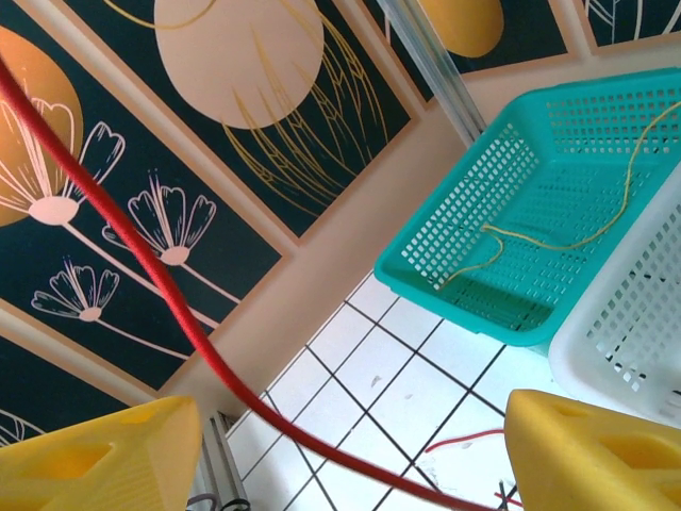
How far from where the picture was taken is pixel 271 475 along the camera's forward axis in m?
0.57

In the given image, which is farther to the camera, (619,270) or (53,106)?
(53,106)

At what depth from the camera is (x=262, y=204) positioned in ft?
2.31

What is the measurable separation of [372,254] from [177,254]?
35.5cm

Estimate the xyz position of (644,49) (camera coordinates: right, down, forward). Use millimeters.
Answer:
(367, -254, 503)

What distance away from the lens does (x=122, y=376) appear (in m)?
0.67

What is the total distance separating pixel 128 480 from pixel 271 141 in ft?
2.18

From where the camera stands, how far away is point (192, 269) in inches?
26.65

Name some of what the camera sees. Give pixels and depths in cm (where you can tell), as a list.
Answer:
- teal basket (459, 279): 57.7 cm
- red cable (180, 313)

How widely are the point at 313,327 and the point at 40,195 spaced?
18.43 inches

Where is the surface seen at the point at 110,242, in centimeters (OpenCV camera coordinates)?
(-33.8, -2.6, 61.4)

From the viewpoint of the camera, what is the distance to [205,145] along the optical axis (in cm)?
64.1

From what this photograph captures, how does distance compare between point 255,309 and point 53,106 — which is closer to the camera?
point 53,106

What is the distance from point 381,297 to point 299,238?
0.602 ft

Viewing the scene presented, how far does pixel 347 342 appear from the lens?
2.150ft

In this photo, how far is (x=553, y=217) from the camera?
54.7 centimetres

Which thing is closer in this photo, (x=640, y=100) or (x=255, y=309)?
(x=640, y=100)

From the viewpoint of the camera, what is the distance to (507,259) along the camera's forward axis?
550 millimetres
